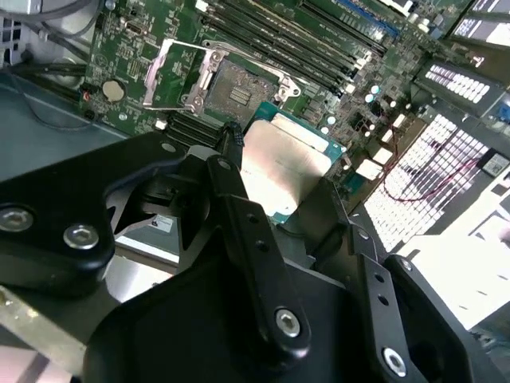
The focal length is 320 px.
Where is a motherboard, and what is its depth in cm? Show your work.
Location: (185, 67)
Endpoints: (81, 100), (410, 100)
Span in pixels = 410 − 81 = 329 px
Real span ≈ 32.9 cm
Distance from the camera = focal length × real span ÷ span in pixels = 320 × 32.9 ÷ 329 = 32.0 cm
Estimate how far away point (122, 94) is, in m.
0.31
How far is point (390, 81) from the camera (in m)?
0.30
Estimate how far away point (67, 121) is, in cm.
30.6
